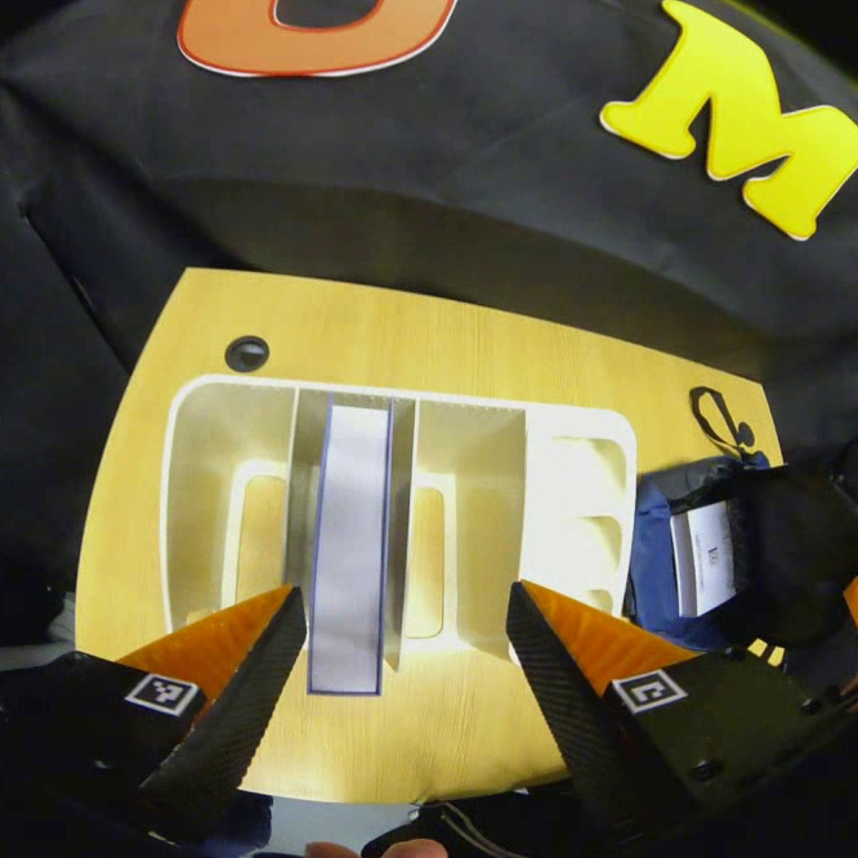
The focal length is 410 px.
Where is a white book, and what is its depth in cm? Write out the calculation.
Pixel: (349, 544)
Opposite edges: (314, 547), (384, 550)
Size in pixels = √((384 - 314)² + (550 - 547)²) = 70 px
Real size ≈ 3.3 cm
Depth = focal length × real size / size in pixels = 410 × 3.3 / 70 = 19.3 cm
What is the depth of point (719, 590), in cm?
39.5
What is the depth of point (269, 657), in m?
0.096
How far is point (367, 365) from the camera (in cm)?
48.7
